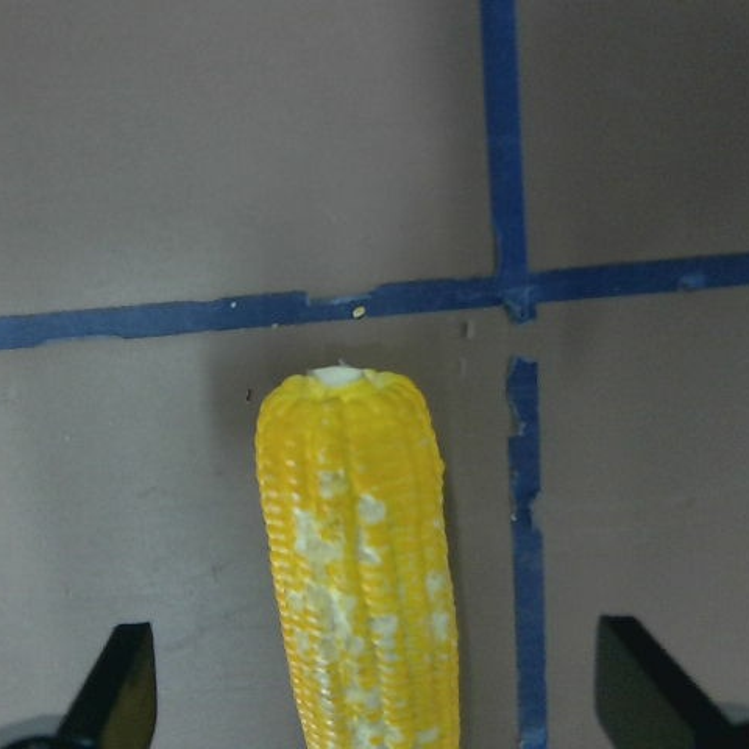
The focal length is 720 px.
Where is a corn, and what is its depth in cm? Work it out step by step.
Location: (348, 459)
Opposite edges: (272, 568), (447, 553)
Size in the image = √((447 - 272)² + (568 - 553)²) = 176 px
Real size ≈ 4.5 cm
Depth = focal length × real size / size in the image = 720 × 4.5 / 176 = 18.4 cm
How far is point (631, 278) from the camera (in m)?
0.206
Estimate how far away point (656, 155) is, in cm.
19.8
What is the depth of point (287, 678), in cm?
23.4
